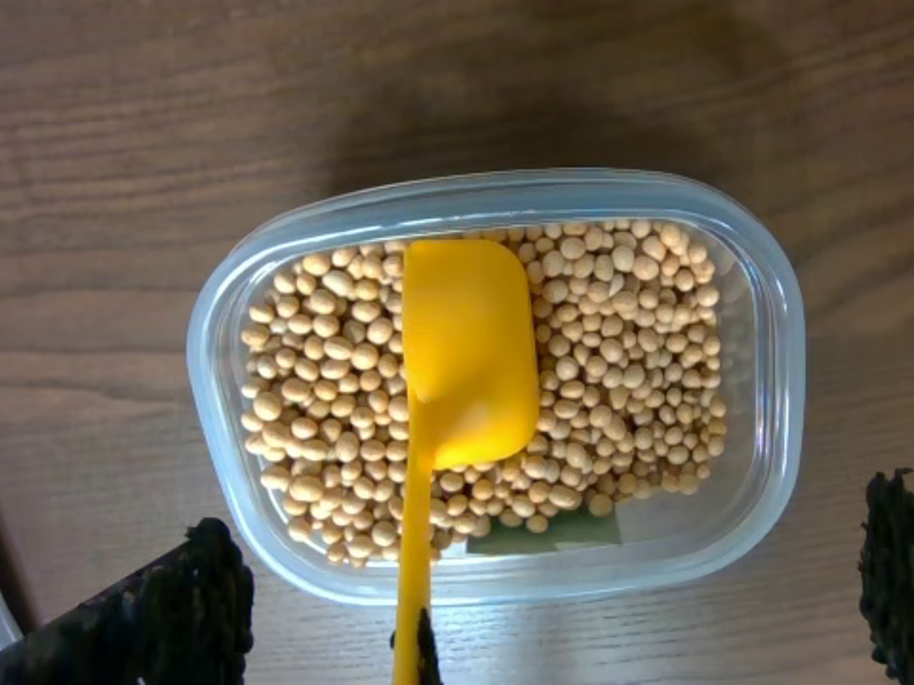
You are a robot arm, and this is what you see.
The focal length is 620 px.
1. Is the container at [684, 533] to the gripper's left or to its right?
Right
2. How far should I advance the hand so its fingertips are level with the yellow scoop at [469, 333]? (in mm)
71 mm
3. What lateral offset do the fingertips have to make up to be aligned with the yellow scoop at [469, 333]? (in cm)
Left: 1.6 cm
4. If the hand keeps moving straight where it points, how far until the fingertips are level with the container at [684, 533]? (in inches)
2.8 in
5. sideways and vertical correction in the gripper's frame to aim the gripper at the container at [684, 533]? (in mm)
Right: 45 mm, then down: 57 mm
